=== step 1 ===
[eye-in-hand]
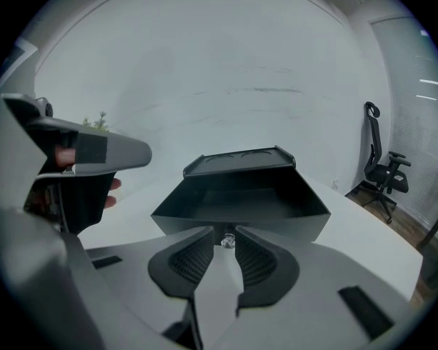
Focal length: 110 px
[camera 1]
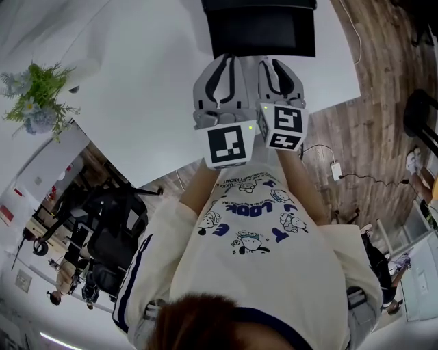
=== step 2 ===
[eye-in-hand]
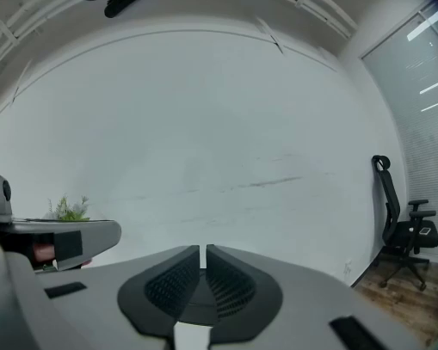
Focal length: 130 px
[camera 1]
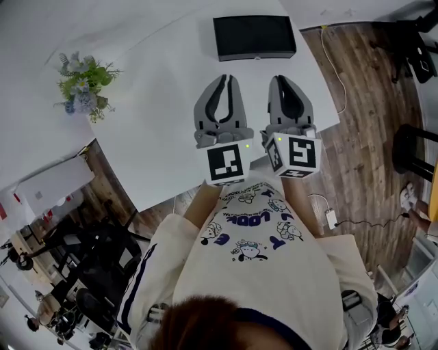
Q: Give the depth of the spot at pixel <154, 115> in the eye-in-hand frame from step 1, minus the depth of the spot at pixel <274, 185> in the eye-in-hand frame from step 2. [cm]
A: -18.4
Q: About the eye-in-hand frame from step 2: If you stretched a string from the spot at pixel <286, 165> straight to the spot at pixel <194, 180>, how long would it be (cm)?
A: 42.4
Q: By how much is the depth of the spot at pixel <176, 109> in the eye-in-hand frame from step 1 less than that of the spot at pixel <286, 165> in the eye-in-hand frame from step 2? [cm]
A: 21.0
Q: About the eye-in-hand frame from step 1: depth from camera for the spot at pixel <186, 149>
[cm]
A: 43.0
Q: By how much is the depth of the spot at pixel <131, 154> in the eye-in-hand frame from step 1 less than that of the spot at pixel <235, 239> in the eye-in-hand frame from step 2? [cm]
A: 40.0
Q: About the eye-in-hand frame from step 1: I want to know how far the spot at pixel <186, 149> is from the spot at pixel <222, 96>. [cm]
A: 25.7
